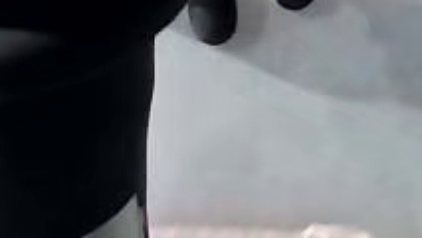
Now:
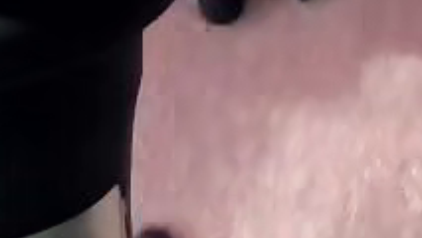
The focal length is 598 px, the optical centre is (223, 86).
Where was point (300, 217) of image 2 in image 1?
out of view
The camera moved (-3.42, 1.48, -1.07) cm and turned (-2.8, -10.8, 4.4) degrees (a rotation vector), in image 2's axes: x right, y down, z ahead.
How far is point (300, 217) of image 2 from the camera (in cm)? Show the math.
Same point in image 1: out of view, so can't triangulate
Depth by eye: about 17.4 cm
